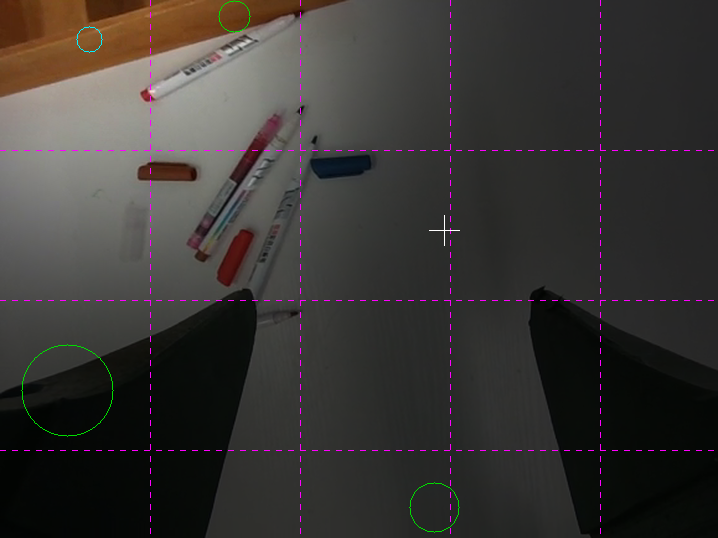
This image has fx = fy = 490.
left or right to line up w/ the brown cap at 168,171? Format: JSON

{"value": "left"}

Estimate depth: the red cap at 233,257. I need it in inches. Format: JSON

{"value_in": 13.7}

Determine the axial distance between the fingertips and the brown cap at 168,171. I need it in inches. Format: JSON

{"value_in": 7.1}

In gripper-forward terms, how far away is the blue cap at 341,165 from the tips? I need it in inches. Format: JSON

{"value_in": 6.8}

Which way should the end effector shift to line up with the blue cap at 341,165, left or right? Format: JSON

{"value": "left"}

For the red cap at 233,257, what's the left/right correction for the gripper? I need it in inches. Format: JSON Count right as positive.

{"right_in": -4.5}

